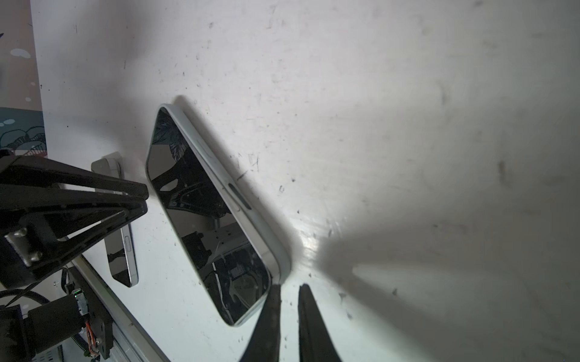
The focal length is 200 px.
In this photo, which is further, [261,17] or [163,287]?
[163,287]

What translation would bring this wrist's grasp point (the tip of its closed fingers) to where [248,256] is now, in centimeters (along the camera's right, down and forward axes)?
(-2.2, -0.8, 2.4)

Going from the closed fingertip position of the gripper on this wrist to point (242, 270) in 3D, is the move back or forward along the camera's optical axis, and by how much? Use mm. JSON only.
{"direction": "forward", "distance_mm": 29}

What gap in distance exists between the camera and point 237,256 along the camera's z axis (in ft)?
0.41

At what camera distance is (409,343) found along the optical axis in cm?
8.8

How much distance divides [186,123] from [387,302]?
0.15 meters

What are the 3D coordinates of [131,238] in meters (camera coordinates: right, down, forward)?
(-0.187, 0.067, 0.240)

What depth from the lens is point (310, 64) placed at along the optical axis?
3.75 inches

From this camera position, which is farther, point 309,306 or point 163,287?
point 163,287

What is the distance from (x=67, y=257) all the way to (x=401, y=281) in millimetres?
223

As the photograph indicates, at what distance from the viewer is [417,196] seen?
8.0 cm

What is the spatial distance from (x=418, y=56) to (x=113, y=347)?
0.50 m

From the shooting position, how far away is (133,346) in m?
0.27

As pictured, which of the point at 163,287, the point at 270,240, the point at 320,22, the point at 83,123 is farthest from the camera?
the point at 83,123

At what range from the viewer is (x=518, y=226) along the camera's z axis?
0.216 ft

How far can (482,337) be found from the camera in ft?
0.24

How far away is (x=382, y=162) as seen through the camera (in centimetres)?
8.4

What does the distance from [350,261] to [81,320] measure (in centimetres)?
48.1

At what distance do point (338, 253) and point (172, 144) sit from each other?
136 mm

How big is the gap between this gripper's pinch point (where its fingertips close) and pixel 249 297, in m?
0.04

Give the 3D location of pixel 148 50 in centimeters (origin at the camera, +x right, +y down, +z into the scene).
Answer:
(-11.9, -10.1, 17.1)

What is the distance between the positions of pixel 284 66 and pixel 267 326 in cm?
10.5

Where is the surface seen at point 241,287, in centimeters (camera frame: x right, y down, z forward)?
(-3.0, 6.4, 12.6)

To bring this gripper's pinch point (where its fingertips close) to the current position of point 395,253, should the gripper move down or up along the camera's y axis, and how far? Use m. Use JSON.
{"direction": "up", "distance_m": 0.020}

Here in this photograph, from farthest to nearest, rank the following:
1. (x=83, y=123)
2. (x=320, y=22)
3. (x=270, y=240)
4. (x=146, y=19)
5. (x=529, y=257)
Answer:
(x=83, y=123) > (x=146, y=19) > (x=270, y=240) > (x=320, y=22) > (x=529, y=257)

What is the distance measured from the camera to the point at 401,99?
78mm

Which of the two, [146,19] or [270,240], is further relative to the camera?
[146,19]
